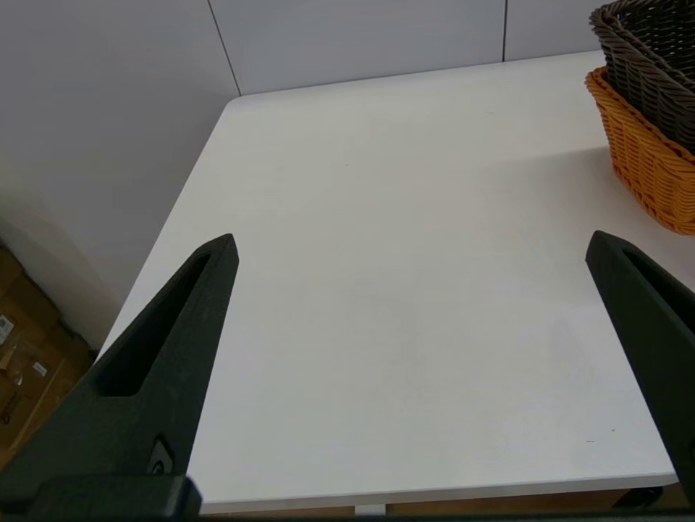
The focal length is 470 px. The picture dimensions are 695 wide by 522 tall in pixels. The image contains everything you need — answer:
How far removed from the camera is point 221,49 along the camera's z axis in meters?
0.667

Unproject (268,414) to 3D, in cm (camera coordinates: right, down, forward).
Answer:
(-5.4, 10.5, 32.3)

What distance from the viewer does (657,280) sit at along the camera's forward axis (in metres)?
0.094

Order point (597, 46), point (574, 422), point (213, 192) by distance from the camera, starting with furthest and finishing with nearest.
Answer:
point (597, 46) > point (213, 192) > point (574, 422)

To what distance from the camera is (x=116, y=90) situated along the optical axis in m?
0.716

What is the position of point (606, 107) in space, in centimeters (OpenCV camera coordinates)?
(23.0, -13.6, 39.6)

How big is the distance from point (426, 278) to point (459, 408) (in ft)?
0.397

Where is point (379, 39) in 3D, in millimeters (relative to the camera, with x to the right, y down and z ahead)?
(46, -307, 648)

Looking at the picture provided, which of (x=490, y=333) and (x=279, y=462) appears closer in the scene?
(x=279, y=462)

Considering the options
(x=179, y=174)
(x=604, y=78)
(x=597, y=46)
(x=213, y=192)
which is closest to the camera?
(x=604, y=78)

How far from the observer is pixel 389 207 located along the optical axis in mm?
465

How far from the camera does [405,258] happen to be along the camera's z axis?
0.411 meters

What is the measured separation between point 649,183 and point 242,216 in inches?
15.02

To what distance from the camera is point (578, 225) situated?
40.7cm

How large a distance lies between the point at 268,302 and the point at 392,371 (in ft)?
0.415

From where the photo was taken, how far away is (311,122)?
616 mm

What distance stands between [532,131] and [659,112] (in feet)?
0.618

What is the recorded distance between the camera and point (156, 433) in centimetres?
7.4

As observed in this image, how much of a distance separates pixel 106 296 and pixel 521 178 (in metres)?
0.966

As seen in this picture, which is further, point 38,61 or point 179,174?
point 179,174

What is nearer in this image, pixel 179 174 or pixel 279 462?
pixel 279 462

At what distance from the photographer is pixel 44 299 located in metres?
1.097

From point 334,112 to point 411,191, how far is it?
211 millimetres
